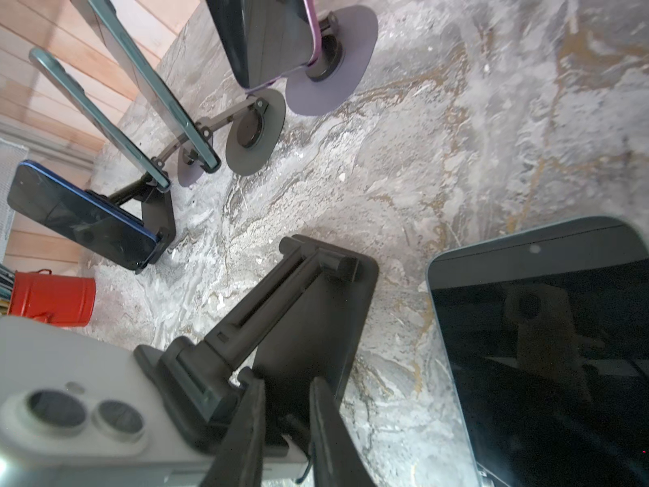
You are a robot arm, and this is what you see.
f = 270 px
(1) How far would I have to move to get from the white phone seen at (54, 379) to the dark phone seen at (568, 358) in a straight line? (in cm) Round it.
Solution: approx. 18 centimeters
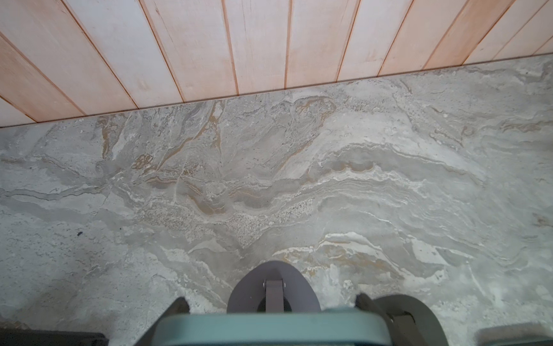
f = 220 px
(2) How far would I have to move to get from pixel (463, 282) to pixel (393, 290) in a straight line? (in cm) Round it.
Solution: approx. 7 centimeters
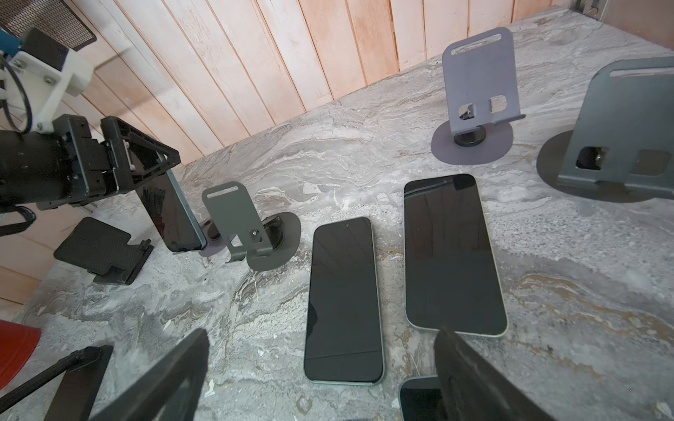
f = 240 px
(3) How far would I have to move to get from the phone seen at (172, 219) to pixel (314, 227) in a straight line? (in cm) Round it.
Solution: approx. 18 centimeters
